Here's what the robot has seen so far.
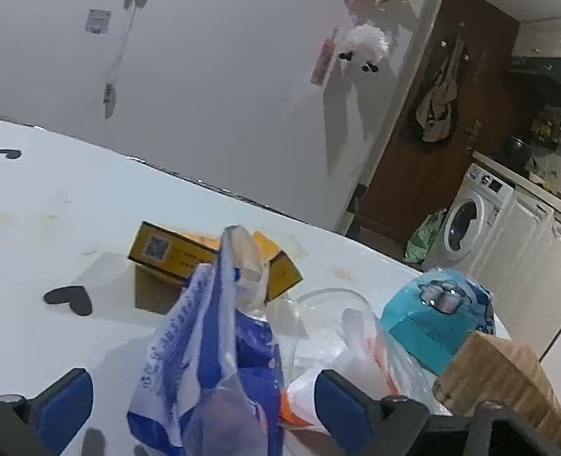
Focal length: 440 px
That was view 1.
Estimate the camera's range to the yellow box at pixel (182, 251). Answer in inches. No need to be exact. About 9 inches from the camera.
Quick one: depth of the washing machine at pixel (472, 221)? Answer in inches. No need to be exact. Roughly 99 inches from the viewpoint.
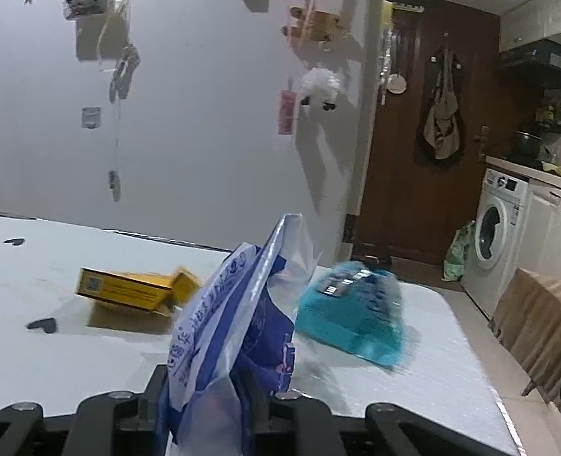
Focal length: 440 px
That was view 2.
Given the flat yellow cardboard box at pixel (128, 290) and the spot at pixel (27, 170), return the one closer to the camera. That's the flat yellow cardboard box at pixel (128, 290).
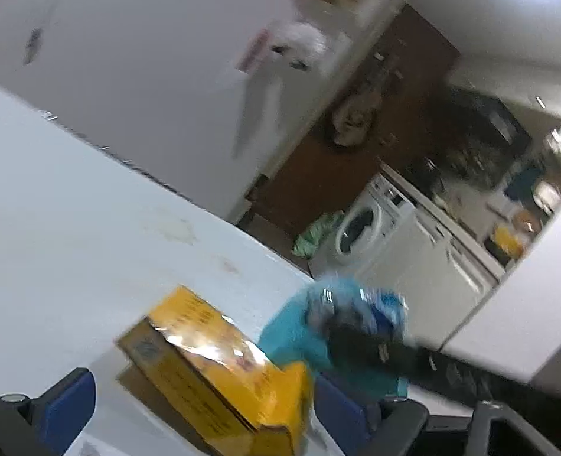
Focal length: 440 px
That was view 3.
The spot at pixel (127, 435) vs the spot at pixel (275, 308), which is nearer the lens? Going with the spot at pixel (127, 435).
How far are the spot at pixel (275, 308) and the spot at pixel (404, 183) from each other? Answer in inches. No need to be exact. About 95 inches.
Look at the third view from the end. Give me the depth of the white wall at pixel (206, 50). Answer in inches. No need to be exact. Depth: 35 inches.
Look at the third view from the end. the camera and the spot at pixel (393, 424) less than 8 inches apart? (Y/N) Y
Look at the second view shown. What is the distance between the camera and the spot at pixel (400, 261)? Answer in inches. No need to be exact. The camera is 124 inches from the spot at pixel (400, 261).
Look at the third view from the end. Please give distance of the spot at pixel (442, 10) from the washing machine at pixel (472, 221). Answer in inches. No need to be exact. About 58 inches apart.
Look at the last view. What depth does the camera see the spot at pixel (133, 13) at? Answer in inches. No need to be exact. Looks like 32 inches.
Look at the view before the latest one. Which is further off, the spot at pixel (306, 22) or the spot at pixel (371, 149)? The spot at pixel (371, 149) is deeper.
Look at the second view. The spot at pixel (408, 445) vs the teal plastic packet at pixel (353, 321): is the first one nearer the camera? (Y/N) Y
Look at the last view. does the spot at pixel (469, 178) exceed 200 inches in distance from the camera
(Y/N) N
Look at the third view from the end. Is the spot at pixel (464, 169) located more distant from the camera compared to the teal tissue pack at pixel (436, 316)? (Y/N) Y
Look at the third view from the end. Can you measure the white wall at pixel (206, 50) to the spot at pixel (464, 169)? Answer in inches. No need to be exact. Looks like 103 inches.
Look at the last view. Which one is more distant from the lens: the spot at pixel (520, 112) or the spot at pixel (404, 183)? Farther: the spot at pixel (404, 183)
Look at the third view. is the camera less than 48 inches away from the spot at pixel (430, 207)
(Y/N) N
